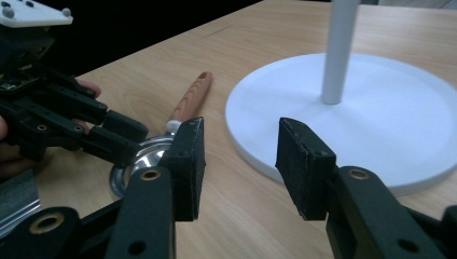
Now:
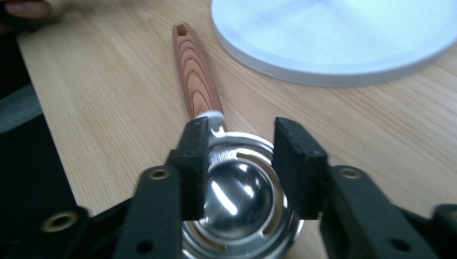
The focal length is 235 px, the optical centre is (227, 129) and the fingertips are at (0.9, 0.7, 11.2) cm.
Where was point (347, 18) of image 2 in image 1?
[357, 124]
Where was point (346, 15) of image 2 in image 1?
[355, 121]
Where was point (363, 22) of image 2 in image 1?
[374, 128]
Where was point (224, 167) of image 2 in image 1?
out of view
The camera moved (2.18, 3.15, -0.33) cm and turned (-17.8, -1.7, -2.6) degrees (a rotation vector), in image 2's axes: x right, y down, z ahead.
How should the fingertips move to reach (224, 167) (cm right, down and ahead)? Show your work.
In image 1: out of view, so can't triangulate
Depth ≈ 10.9 cm
Right of the camera = (x - centre x) * depth / focal length = (224 - 227) * 10.9 / 235 = -0.1 cm
Down from the camera = (y - centre y) * depth / focal length = (167 - 129) * 10.9 / 235 = 1.8 cm
Offset = (right, down, depth) - fingertips = (-0.1, 1.8, 10.9) - (0.9, 0.7, 11.2) = (-1.0, 1.1, -0.3) cm
Would closing now pinch that exact spot? yes
